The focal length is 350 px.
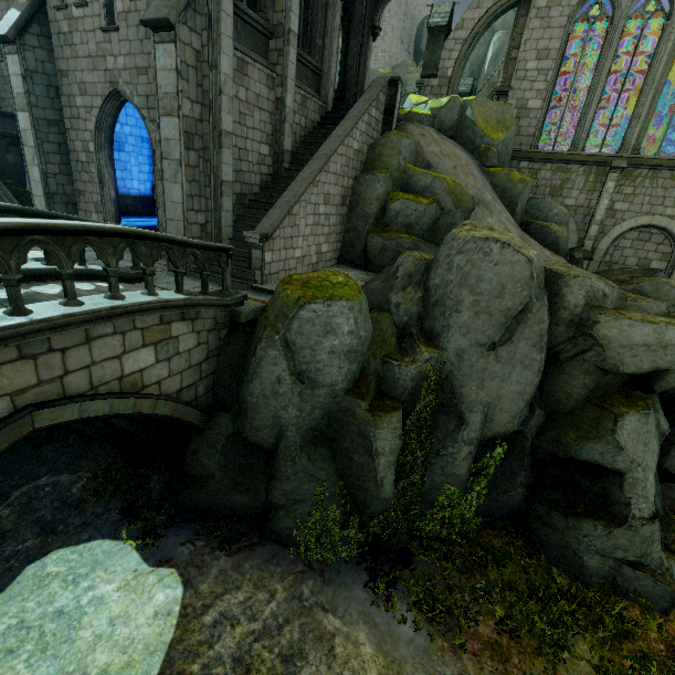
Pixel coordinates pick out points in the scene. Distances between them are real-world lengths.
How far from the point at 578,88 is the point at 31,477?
63.3m

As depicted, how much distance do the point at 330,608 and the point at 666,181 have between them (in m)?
23.3

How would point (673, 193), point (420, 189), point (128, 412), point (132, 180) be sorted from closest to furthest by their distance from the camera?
point (128, 412) < point (420, 189) < point (132, 180) < point (673, 193)

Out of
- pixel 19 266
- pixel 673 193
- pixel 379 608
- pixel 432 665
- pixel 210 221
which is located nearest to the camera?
pixel 19 266

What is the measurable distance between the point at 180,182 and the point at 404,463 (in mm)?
9643

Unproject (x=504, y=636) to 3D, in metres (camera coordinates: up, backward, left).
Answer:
(-6.78, -7.99, -3.77)

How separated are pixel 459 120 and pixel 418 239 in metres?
8.38

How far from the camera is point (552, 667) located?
24.4 ft

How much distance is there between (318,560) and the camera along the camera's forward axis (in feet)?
29.5

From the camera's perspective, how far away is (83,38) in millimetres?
10935

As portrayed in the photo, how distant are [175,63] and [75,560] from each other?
12.4m

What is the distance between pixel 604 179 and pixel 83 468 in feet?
85.0

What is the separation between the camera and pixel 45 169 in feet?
39.9

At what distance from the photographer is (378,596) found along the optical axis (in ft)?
27.7

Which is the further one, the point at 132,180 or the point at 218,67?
the point at 132,180

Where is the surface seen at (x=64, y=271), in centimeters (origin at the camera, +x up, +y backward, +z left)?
(94, -499, 390)

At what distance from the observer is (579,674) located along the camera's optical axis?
24.0 feet

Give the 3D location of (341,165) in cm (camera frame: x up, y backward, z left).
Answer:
(613, -1266, -15)

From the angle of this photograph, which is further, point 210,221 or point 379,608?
point 210,221

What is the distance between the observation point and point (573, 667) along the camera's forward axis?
7407 millimetres

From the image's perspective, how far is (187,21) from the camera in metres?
8.60

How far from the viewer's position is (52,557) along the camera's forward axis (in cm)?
850

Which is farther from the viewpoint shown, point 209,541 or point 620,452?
point 209,541
